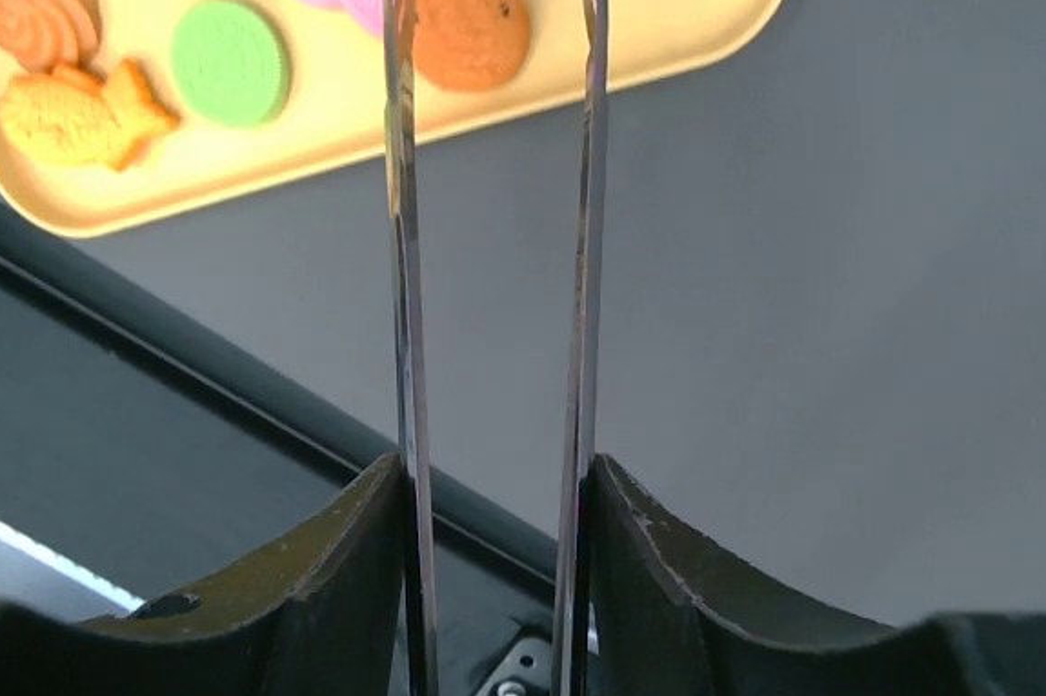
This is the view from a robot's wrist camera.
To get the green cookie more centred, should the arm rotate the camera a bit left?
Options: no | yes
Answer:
yes
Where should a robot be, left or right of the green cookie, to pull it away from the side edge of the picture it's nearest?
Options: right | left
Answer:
right
